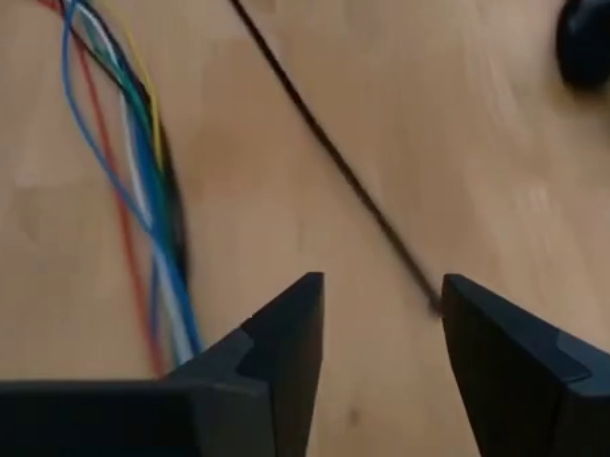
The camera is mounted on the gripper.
* **hand lateral shift for the black strip located at (410, 263) (inches; positive means right):** 0.8
* **depth reading for the black strip located at (410, 263) (inches):** 7.8
